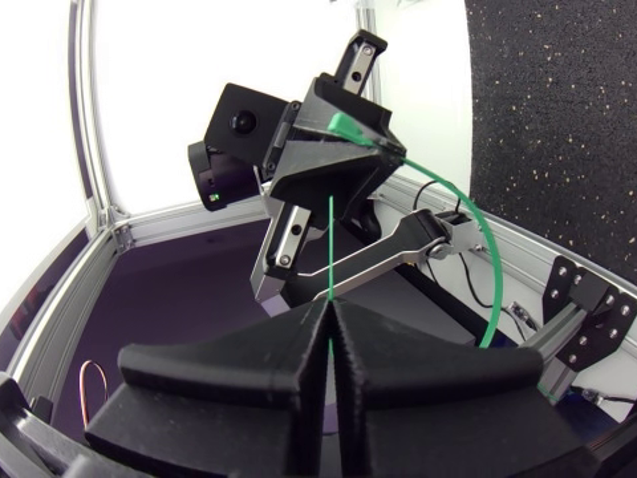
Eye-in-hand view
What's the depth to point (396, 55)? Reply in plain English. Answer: Looking through the camera, point (396, 55) is about 62.4 cm away.
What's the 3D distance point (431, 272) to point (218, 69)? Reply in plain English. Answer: The estimated distance from point (218, 69) to point (431, 272) is 73.1 cm.
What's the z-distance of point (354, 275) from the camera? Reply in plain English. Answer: From the look of it, point (354, 275) is 47.9 cm from the camera.
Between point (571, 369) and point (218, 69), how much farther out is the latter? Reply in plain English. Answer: Relative to point (571, 369), point (218, 69) is further back by 30.9 cm.
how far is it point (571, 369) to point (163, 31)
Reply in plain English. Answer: Measured point to point, point (571, 369) and point (163, 31) are 108.2 cm apart.
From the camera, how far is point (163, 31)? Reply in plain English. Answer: Relative to the camera, point (163, 31) sits at a depth of 53.5 cm.
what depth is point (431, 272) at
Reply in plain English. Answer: In this image, the depth of point (431, 272) is roughly 70.9 cm.
